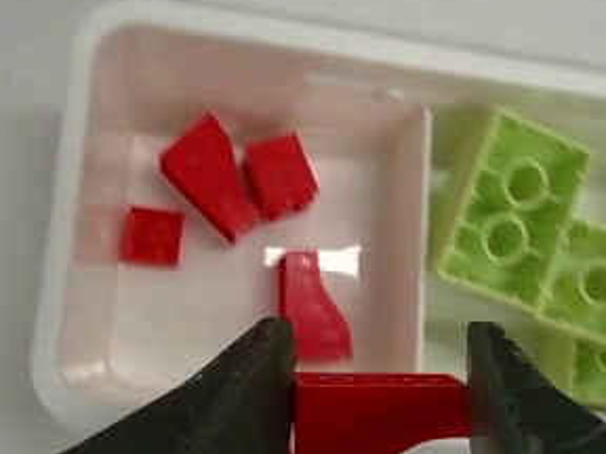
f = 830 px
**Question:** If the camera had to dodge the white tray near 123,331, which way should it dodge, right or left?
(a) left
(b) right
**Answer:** (b)

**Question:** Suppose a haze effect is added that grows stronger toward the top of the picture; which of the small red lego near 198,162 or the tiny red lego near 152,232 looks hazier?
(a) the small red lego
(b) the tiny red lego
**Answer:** (a)

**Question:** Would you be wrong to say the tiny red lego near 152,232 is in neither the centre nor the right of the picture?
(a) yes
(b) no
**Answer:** (b)

